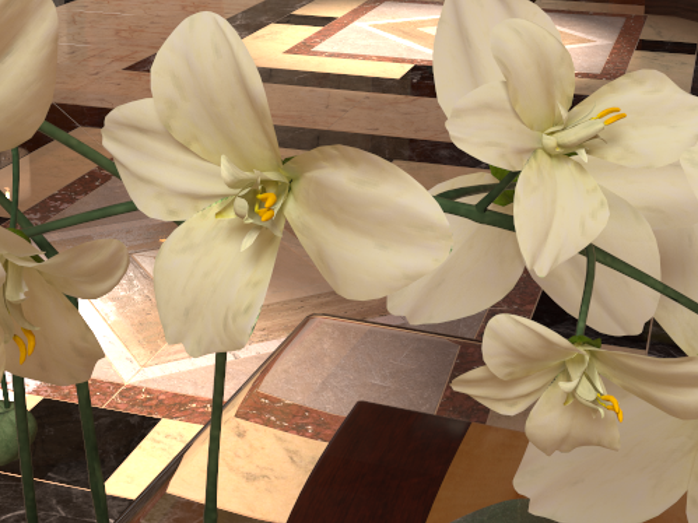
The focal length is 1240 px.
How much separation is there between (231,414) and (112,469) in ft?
2.90

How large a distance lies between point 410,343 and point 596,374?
3.51ft

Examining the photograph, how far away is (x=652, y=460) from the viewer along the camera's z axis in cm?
52

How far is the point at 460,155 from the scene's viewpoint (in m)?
3.70

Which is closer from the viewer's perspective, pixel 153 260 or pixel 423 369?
pixel 423 369

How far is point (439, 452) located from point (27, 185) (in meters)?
2.42

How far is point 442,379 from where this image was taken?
134 centimetres

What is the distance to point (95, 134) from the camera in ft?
12.6

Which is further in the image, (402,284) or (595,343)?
(595,343)

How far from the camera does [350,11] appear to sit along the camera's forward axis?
227 inches

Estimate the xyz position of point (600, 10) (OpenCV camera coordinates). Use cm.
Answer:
(121, -120, 587)

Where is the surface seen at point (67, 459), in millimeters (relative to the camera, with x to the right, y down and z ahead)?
(-470, 328, 2113)

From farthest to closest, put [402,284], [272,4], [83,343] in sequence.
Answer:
[272,4]
[83,343]
[402,284]

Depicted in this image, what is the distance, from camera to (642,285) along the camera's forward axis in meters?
0.49

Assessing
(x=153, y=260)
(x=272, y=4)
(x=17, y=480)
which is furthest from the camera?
(x=272, y=4)

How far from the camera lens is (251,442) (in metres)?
1.22

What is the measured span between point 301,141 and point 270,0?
2387mm

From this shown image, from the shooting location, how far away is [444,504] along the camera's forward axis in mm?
1129

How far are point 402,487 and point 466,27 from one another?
720mm

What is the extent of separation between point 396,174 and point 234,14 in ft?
18.1

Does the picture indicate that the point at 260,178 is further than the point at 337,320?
No

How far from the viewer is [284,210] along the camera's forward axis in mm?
325

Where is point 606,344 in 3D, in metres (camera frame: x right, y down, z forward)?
(0.52, 0.17, 2.55)
